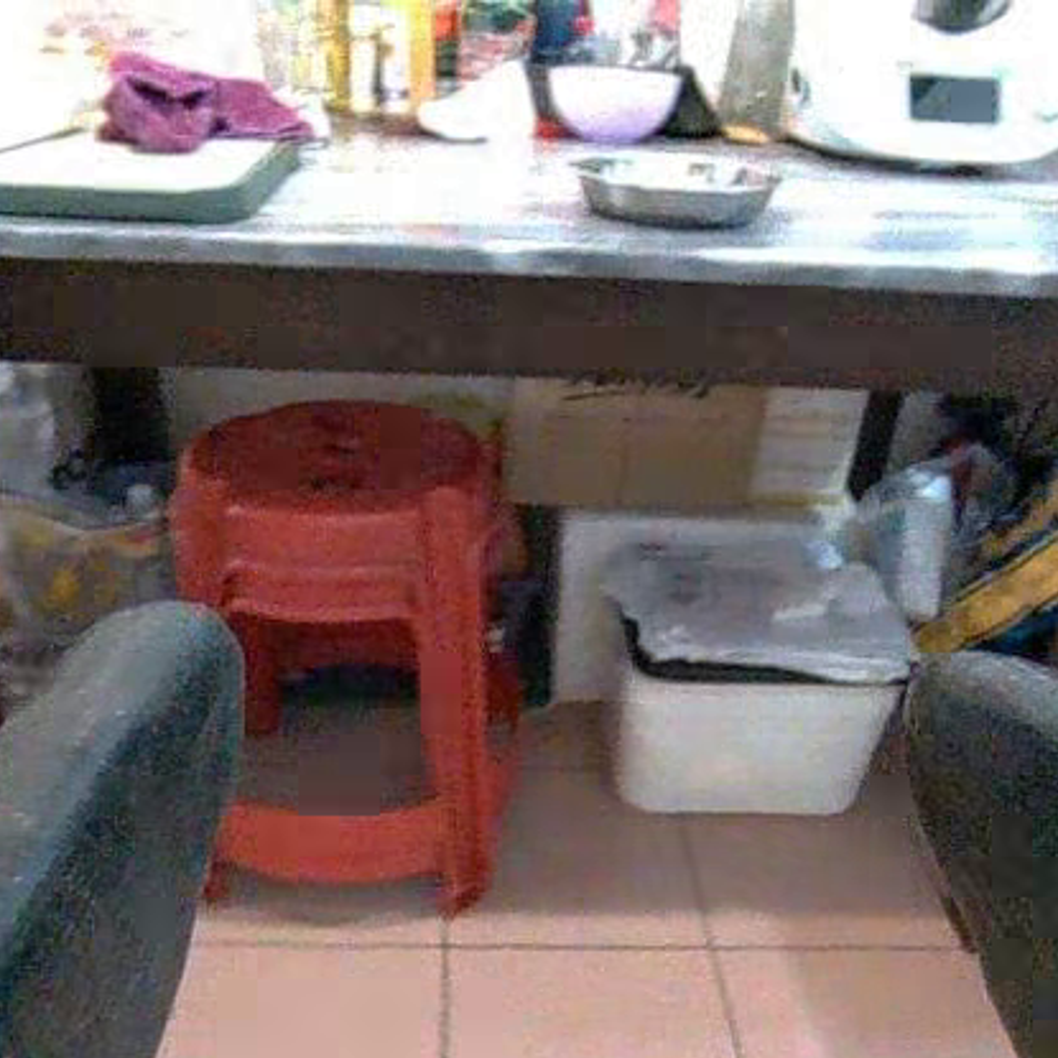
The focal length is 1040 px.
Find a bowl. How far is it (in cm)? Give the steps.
Location: (608, 103)
Edge pixels: (552, 101), (672, 109)
Span in the image = sqrt((672 - 552)^2 + (109 - 101)^2) = 120 px
Physical span ≈ 12.3 cm
Depth = focal length * physical span / span in the image = 1040 * 12.3 / 120 = 106.6 cm
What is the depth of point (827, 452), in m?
1.297
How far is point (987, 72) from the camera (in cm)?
96.3
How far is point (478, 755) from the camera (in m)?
1.010
